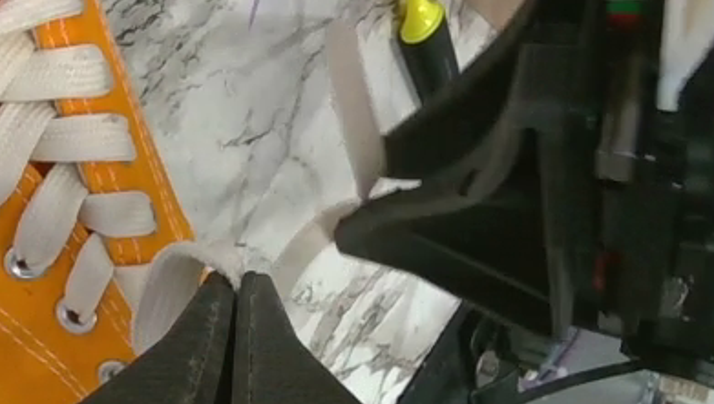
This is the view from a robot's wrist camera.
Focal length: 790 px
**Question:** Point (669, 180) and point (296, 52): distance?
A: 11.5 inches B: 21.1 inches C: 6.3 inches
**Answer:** C

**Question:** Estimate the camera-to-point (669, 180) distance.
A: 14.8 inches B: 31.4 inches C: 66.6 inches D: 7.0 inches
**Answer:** D

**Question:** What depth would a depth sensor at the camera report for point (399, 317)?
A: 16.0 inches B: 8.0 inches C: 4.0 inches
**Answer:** A

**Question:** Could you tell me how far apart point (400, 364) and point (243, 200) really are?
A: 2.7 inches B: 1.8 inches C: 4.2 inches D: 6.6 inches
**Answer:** D

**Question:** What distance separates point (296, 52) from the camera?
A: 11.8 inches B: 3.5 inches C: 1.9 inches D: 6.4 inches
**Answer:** A

